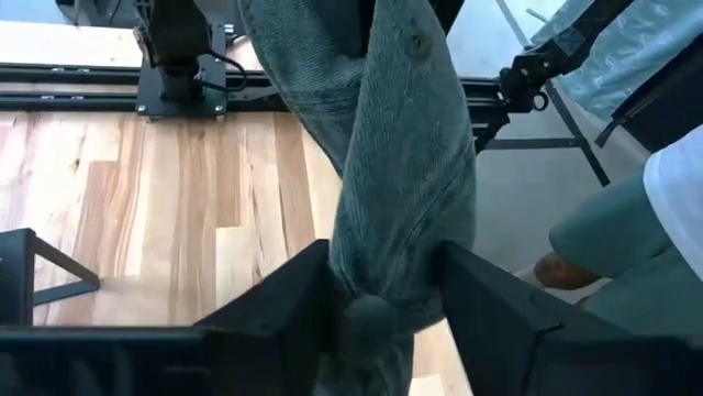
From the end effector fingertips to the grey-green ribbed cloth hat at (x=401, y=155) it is 1.4 in.
